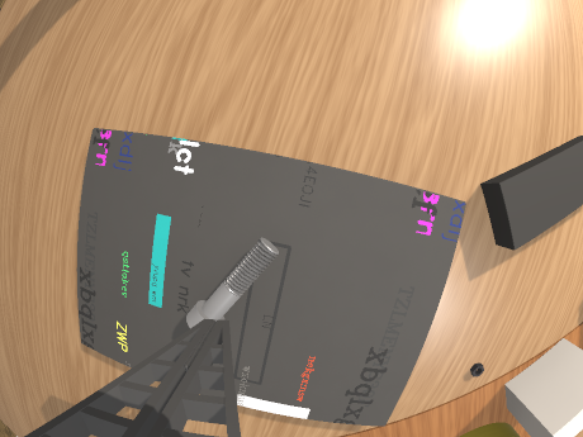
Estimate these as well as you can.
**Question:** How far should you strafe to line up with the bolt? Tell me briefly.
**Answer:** Looks like 4 mm right.

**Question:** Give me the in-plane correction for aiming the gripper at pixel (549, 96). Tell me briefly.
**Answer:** I'd say 229 mm right and 138 mm up.

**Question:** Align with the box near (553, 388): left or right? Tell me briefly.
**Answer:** right

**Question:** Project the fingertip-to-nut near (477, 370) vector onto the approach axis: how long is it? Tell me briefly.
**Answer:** Around 42 mm to go.

